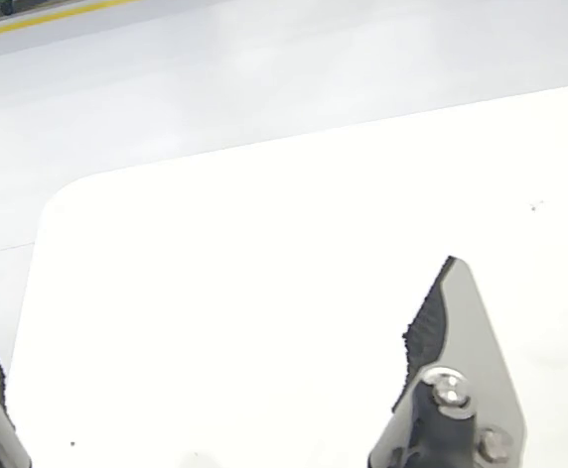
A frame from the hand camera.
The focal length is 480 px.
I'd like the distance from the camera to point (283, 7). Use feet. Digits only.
7.2
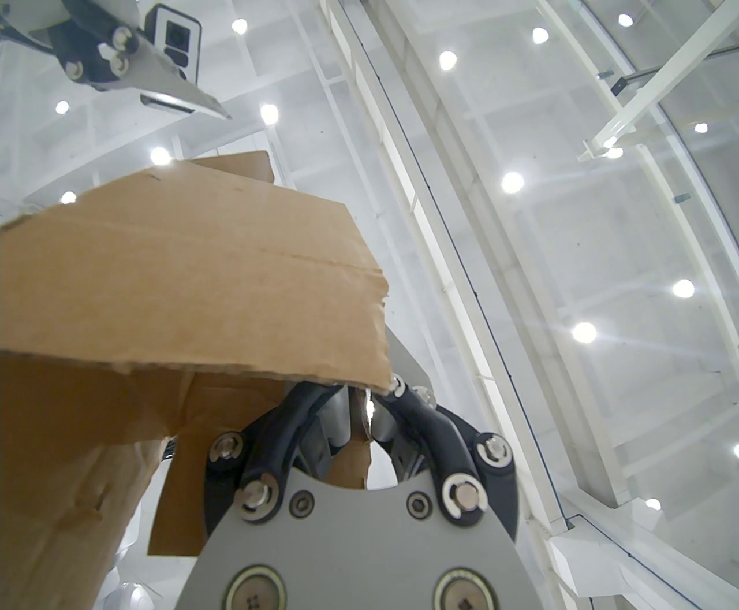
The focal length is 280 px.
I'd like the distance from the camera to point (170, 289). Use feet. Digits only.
0.2
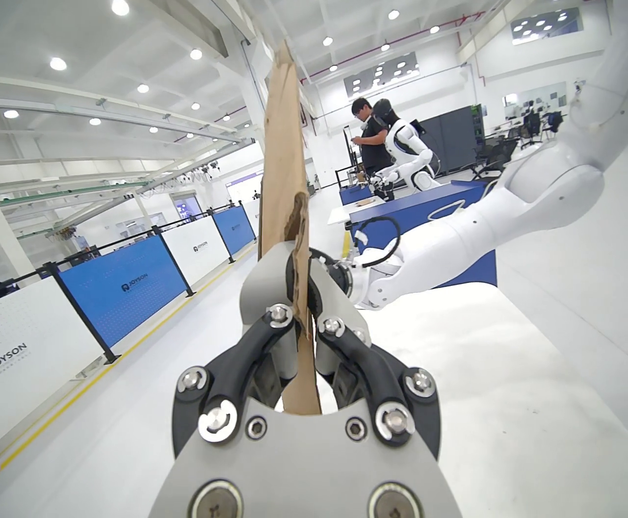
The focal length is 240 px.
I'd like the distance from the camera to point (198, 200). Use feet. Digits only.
21.8
